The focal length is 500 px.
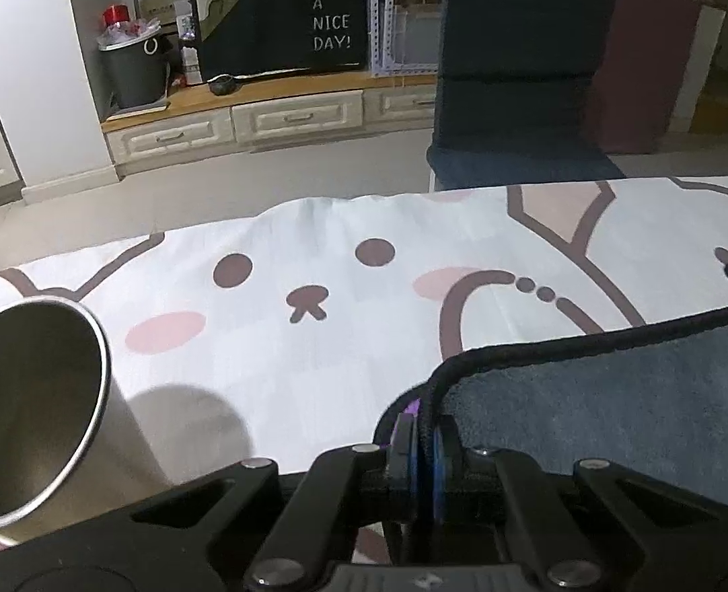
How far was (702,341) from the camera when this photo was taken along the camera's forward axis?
0.243 metres

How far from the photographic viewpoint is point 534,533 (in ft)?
0.221

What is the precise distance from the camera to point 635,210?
342 mm

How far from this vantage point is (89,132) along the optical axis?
1632 millimetres

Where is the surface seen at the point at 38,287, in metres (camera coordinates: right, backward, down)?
(-0.235, -0.308, -0.008)

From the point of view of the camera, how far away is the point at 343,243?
31.9 cm

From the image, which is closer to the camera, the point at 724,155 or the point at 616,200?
the point at 616,200

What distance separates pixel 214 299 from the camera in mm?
291

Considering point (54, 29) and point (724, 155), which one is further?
point (724, 155)

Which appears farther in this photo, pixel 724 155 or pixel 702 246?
pixel 724 155

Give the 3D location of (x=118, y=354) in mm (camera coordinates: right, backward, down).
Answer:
(-143, -265, 32)

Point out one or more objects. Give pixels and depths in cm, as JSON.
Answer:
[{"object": "cloth", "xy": [359, 290], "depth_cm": 29.1}, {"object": "towel", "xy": [698, 410], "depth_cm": 21.2}, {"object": "steel cup", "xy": [9, 410], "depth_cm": 15.6}]

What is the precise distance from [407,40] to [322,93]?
0.357 metres

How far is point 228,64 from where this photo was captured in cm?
166.5

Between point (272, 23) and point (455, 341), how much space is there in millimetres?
1693

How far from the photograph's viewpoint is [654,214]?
0.340m

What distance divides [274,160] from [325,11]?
1.900 ft

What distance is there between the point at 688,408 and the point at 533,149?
0.888 m
